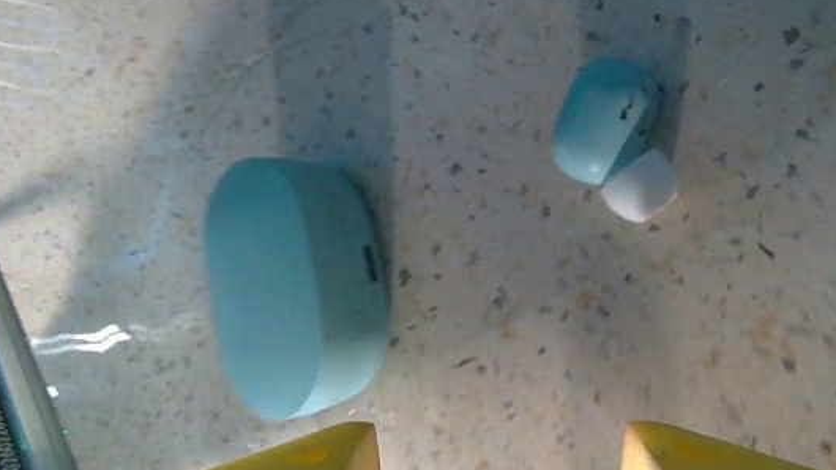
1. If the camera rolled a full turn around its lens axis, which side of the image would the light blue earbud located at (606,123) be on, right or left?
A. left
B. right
B
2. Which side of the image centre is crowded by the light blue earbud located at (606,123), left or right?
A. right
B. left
A
